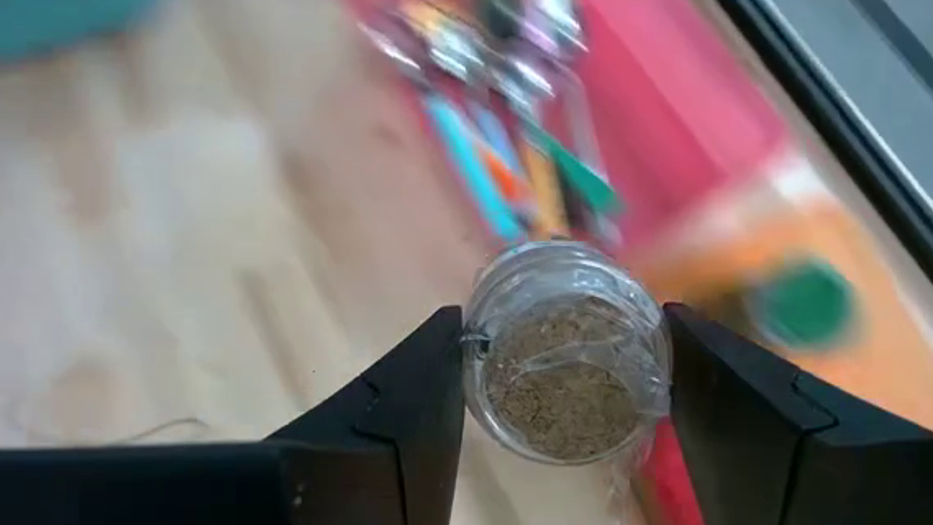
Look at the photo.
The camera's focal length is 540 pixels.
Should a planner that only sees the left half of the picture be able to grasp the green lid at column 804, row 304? no
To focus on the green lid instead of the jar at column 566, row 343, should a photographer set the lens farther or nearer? farther
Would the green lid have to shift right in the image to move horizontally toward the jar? no
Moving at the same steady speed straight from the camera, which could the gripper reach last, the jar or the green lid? the green lid
